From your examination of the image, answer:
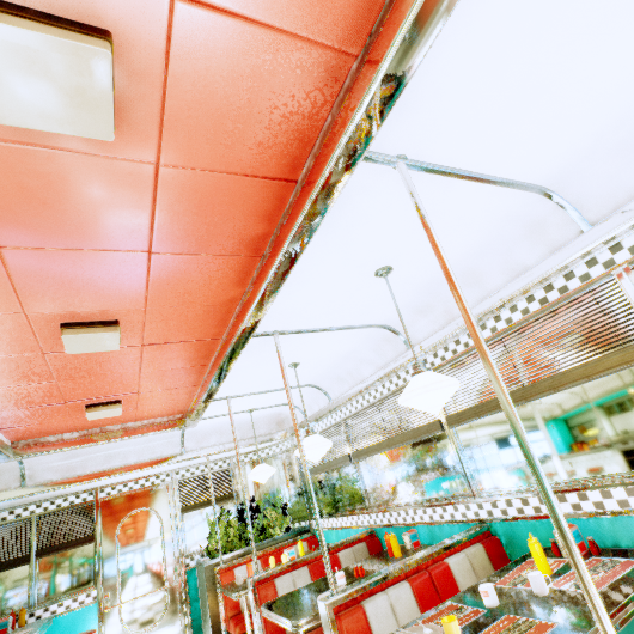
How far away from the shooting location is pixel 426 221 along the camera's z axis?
5.53 feet

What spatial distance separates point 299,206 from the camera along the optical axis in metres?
1.92

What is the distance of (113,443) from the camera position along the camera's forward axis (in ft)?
18.8

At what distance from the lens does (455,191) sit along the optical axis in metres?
2.20

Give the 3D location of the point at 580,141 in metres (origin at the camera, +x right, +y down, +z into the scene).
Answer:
(1.48, -0.98, 2.05)

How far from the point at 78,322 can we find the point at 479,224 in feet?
9.32

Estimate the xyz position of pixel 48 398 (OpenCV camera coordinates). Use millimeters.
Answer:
(-2588, 788, 3859)

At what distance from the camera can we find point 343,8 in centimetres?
129

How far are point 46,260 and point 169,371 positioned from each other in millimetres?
2115

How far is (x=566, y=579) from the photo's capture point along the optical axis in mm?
2224

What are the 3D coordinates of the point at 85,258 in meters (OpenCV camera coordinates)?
(-1.26, -0.32, 2.15)

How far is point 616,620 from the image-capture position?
68.2 inches

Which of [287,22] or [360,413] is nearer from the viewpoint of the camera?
[287,22]

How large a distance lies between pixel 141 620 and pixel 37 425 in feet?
12.3

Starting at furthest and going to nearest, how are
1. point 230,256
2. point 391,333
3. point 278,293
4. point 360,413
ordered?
point 360,413 → point 391,333 → point 278,293 → point 230,256

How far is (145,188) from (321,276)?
128 cm

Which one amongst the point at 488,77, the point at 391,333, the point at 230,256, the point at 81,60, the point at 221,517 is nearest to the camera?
the point at 81,60

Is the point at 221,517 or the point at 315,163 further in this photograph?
the point at 221,517

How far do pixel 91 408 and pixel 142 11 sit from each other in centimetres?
411

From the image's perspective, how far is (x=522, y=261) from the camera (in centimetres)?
281

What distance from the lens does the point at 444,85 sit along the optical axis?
1521 mm

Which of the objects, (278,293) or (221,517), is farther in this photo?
(221,517)

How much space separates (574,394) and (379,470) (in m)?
2.80
